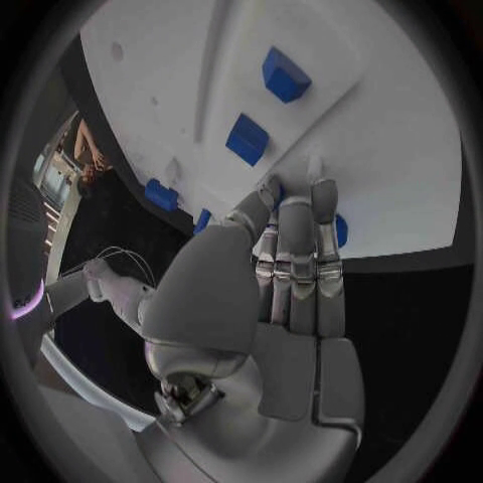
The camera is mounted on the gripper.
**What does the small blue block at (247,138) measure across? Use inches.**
0.8 inches

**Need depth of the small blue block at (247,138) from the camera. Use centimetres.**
6.7 centimetres

